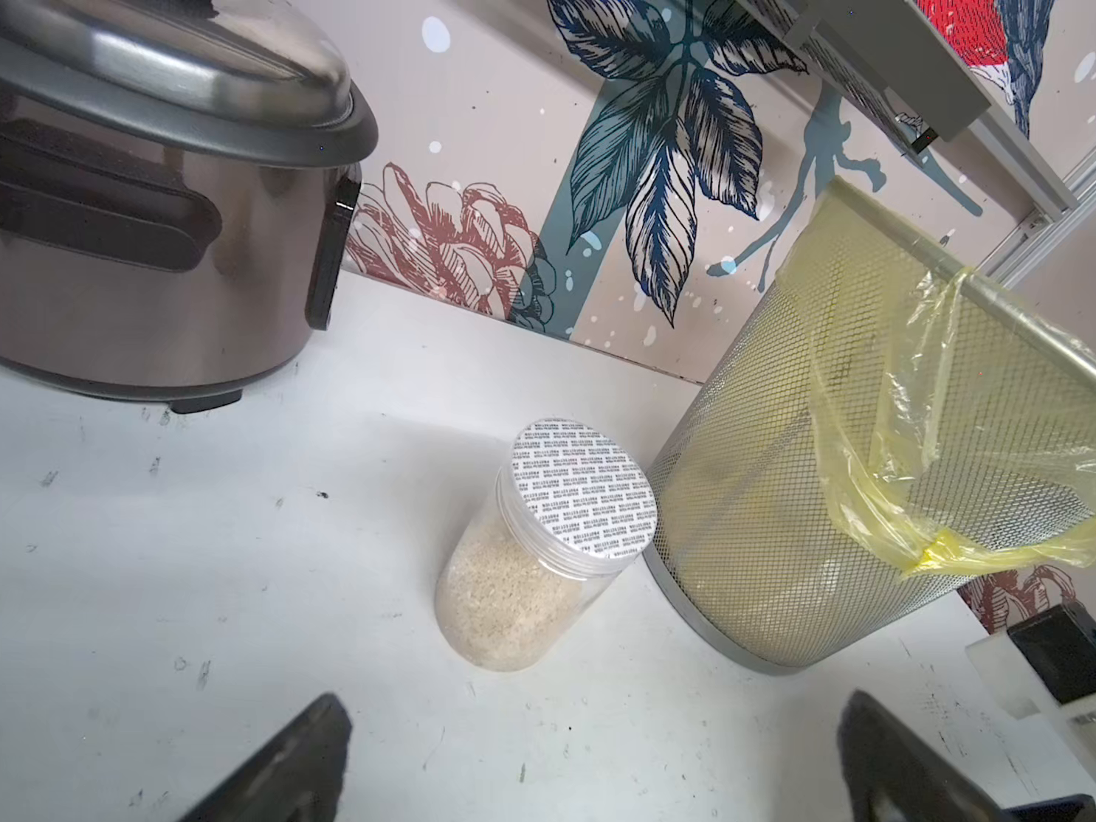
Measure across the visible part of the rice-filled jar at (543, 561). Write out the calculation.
True span ≈ 14.0 cm
Opposite edges: (485, 667), (610, 440)
Span in the image = sqrt((610 - 485)^2 + (667 - 440)^2) = 259 px
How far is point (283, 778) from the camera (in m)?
0.077
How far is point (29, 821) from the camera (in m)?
0.174
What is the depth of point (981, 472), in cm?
25.6
